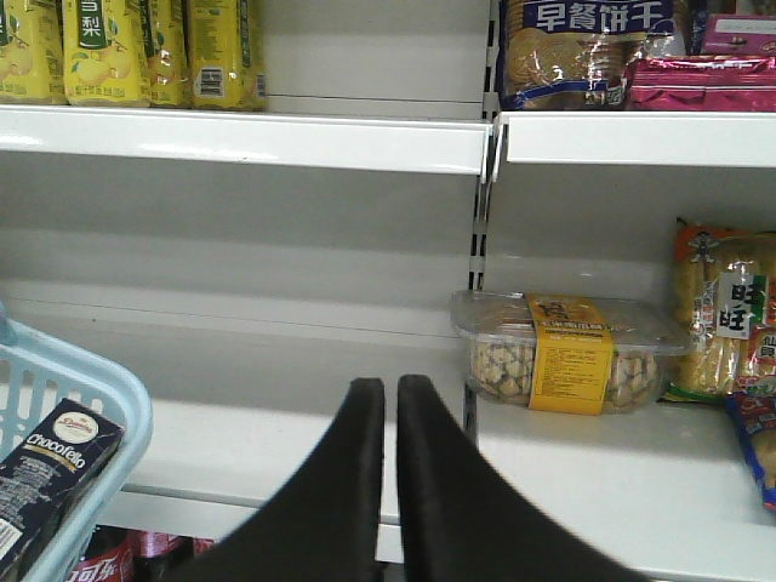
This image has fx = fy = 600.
<question>Lateral offset direction of the basket near (44,370) relative to the TCP: left or right?</question>
<answer>left</answer>
